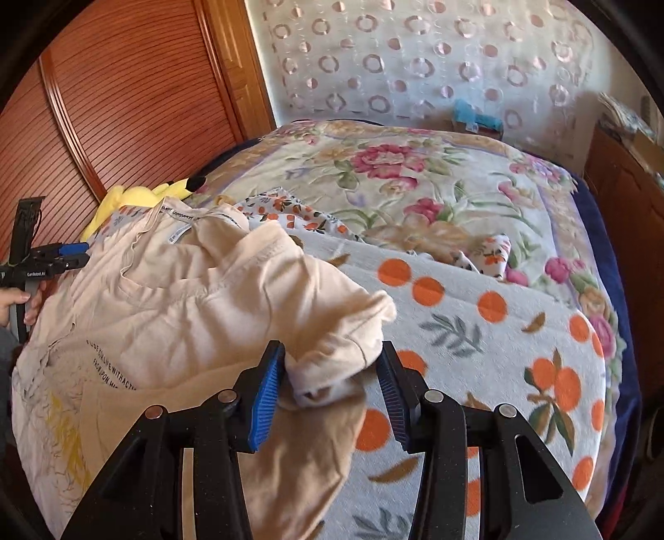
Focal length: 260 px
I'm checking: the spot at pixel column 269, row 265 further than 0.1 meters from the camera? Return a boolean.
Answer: True
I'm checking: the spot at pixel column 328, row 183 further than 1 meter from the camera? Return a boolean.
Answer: False
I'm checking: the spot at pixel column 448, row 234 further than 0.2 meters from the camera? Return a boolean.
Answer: True
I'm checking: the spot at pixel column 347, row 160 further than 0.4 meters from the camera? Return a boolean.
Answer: True
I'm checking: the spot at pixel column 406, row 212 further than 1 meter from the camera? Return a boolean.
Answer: False
